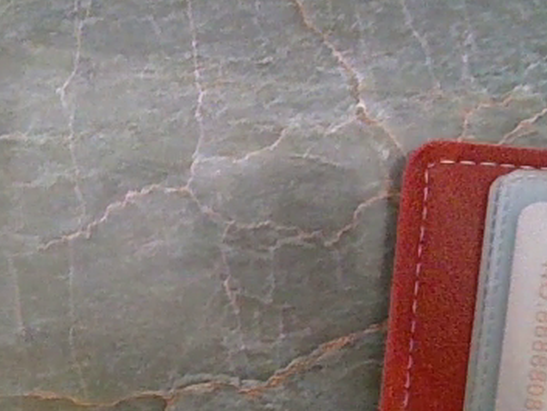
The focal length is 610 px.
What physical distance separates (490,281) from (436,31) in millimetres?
41

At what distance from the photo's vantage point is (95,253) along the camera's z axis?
0.10 meters

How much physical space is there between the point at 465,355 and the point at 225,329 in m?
0.04

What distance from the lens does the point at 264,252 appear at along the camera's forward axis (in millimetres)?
103

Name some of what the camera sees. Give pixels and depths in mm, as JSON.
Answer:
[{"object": "card holder", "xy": [426, 396], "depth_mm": 98}, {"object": "table", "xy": [36, 196], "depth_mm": 103}]

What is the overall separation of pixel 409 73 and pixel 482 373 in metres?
0.05

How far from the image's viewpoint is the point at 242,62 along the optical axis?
104 mm

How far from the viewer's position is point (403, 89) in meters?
0.10

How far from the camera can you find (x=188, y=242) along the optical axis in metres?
0.10

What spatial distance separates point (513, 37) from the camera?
0.10 metres

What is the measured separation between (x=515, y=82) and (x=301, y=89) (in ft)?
0.11

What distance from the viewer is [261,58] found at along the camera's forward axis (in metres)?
0.10

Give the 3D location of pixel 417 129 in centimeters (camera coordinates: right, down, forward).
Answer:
(2.3, -1.2, 10.4)

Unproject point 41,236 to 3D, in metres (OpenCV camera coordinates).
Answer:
(-0.040, 0.005, 0.103)

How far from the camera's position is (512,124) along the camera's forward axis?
4.10 inches
